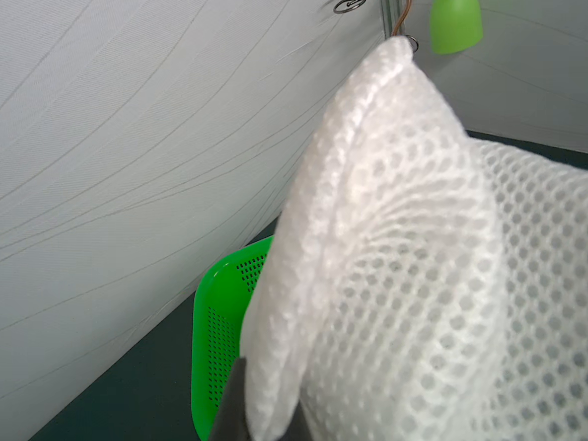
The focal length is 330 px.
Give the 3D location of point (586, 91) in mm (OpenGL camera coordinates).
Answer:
(476, 203, -586)

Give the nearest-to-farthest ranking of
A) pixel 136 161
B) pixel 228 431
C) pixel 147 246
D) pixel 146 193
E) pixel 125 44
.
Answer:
pixel 228 431 < pixel 125 44 < pixel 136 161 < pixel 146 193 < pixel 147 246

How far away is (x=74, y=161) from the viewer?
426mm

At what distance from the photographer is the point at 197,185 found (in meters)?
0.58

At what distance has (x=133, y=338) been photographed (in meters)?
0.60

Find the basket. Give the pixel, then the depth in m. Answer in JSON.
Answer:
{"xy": [218, 325], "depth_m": 0.497}

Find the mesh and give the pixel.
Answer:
(511, 315)

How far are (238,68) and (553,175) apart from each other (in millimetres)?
531

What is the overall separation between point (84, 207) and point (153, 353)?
10.27 inches

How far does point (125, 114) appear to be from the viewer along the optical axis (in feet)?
1.49

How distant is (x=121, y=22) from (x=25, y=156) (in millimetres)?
206

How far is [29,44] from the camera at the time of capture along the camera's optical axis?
1.146ft

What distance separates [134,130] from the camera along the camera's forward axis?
1.541ft

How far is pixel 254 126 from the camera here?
0.61 metres

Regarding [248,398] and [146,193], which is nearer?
[248,398]

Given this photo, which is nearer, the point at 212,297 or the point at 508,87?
the point at 212,297

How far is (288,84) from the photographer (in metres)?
0.63

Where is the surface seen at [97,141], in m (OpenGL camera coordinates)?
(-0.279, 0.105, -0.438)

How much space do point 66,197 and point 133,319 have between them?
247 millimetres
